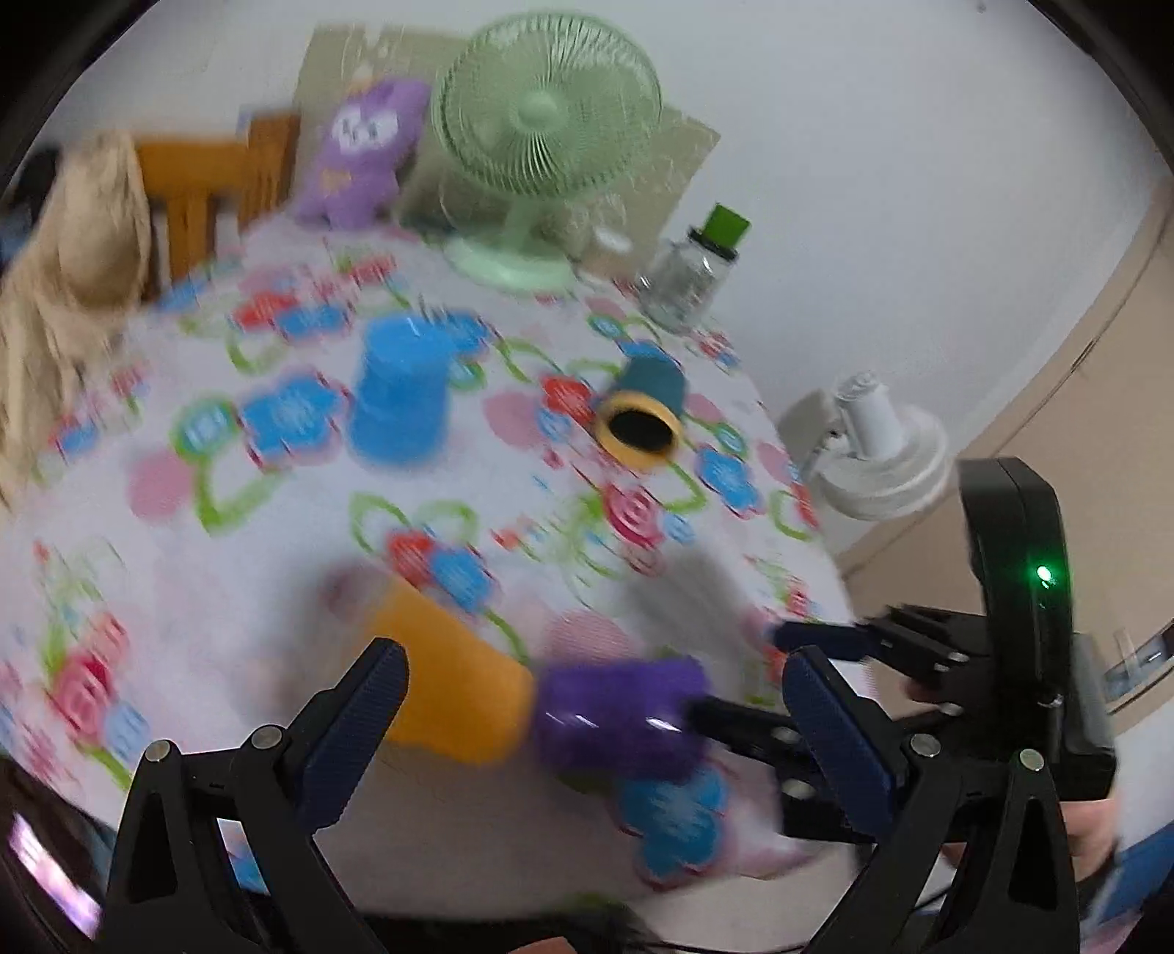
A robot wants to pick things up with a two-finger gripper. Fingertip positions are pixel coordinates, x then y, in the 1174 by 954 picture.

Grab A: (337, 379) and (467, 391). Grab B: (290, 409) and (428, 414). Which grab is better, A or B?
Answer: A

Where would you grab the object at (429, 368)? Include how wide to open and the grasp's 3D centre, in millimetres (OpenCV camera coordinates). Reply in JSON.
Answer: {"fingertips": [[341, 378], [464, 393]], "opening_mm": 77, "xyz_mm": [-111, -75, 243]}

